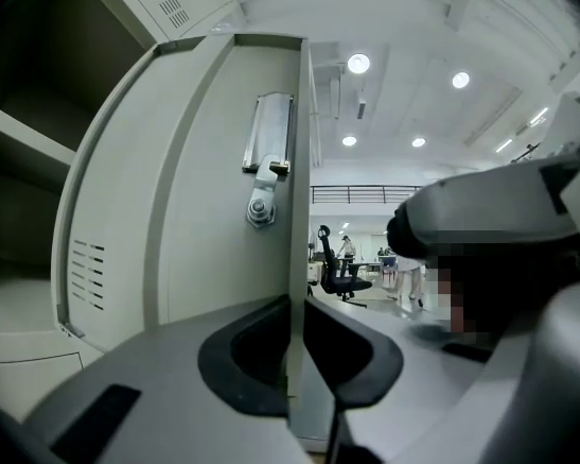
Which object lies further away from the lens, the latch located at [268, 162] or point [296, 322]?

The latch located at [268, 162].

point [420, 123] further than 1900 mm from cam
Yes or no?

yes

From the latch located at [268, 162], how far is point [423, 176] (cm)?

Close to 813.6 cm.

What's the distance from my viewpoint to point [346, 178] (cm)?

That's 613.7 cm.

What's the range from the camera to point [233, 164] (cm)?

Approximately 13.3 cm.

